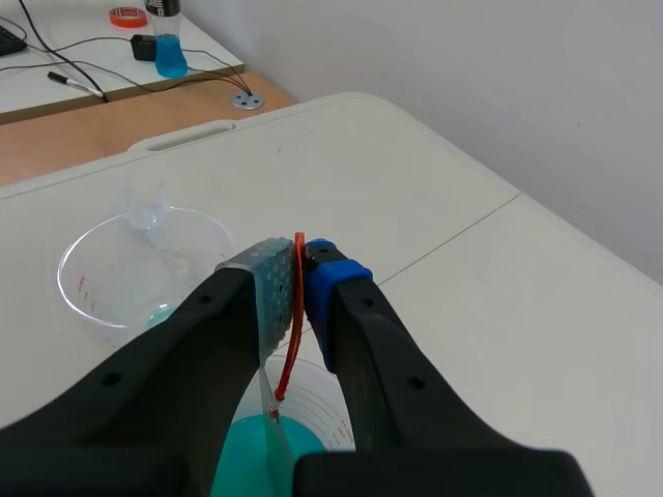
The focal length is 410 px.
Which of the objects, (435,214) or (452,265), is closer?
(452,265)

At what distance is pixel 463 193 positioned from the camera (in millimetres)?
457

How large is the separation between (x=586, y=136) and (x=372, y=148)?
0.28 meters

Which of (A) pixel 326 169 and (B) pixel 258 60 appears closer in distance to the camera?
(A) pixel 326 169

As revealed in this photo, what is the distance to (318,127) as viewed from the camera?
1.633 feet

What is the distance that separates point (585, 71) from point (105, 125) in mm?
814

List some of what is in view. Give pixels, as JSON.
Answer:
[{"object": "orange handle", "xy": [295, 343]}]

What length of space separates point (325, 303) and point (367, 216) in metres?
0.31

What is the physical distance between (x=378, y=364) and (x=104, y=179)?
39.9 cm

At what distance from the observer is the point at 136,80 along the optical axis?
34.83 inches

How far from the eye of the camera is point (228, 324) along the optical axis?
0.286 feet

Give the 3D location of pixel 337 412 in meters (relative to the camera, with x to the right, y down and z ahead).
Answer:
(0.000, 0.087, 0.212)

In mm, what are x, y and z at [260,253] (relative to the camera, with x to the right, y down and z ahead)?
(-21, 2, 111)

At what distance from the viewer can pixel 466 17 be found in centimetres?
56.2

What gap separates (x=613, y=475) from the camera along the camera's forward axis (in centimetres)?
27.4

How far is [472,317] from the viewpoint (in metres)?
0.35

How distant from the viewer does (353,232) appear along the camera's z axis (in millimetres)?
393

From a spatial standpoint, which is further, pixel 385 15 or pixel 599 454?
pixel 385 15
